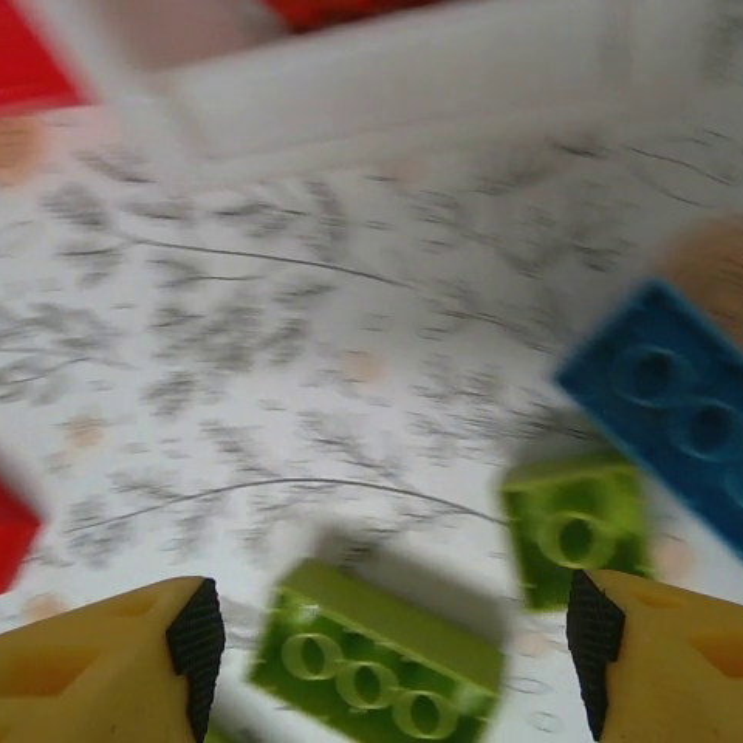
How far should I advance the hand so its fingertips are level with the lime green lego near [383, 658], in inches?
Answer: 1.5
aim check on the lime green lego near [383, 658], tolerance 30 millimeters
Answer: No
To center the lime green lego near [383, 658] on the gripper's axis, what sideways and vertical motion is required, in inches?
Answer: left: 0.1 and down: 2.3
